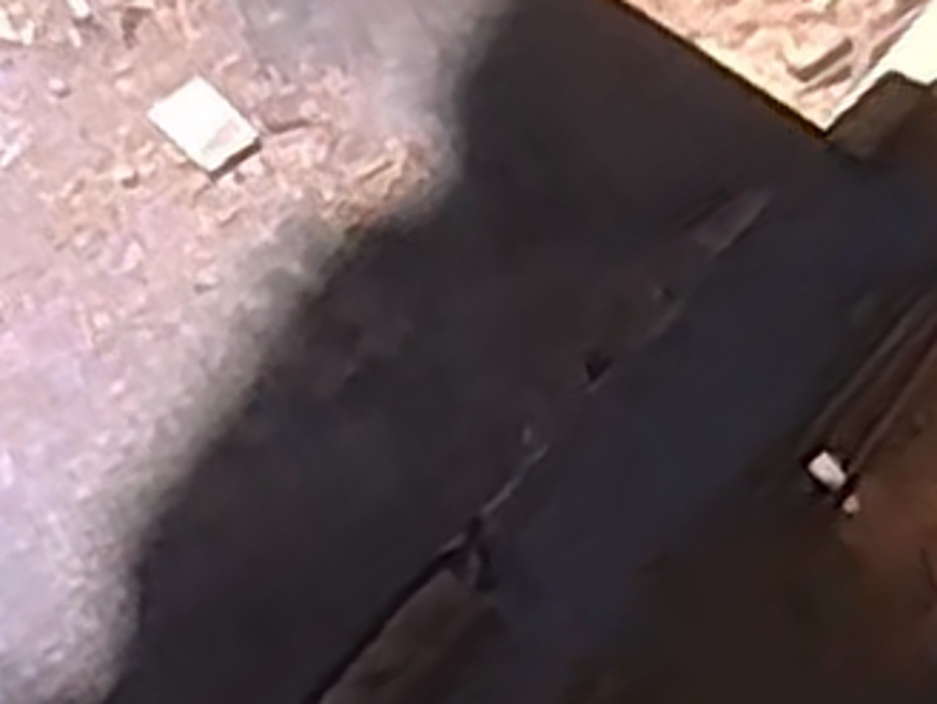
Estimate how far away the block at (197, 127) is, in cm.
78.3
